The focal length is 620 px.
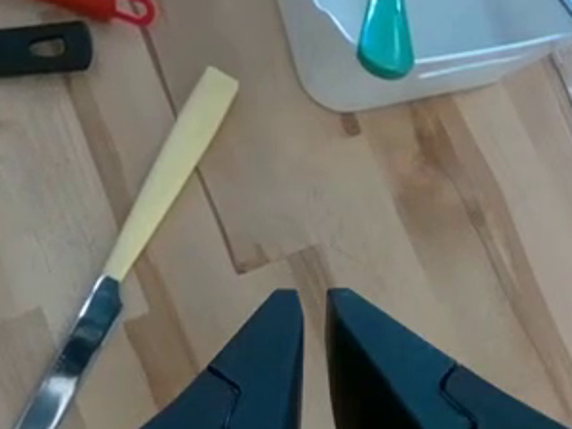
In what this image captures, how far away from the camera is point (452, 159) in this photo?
0.328 meters

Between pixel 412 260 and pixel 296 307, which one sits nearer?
pixel 296 307

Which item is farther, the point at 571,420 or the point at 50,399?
the point at 571,420

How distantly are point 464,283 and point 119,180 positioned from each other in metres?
0.177

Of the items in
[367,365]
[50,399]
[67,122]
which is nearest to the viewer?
[367,365]

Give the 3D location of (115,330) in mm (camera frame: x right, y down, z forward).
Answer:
(-77, 52, 276)

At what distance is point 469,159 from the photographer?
33.0 cm

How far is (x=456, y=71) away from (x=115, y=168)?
161mm

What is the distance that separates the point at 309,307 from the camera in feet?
0.975

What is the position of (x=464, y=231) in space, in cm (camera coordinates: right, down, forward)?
(9.1, 0.9, 32.1)

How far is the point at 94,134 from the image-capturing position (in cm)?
29.1

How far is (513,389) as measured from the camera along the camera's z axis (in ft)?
1.018

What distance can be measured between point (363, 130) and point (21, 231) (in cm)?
17.2

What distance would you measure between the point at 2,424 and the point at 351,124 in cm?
21.4

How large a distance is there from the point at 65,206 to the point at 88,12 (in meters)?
0.095

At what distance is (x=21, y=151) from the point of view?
283 mm

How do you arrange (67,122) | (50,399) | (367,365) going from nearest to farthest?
1. (367,365)
2. (50,399)
3. (67,122)

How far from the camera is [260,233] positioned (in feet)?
0.980

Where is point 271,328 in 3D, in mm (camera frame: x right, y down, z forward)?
(-2, 16, 87)

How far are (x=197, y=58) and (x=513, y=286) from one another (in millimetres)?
198

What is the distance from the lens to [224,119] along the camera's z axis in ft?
1.003

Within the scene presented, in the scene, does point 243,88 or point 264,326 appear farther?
point 243,88

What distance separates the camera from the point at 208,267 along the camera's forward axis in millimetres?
291
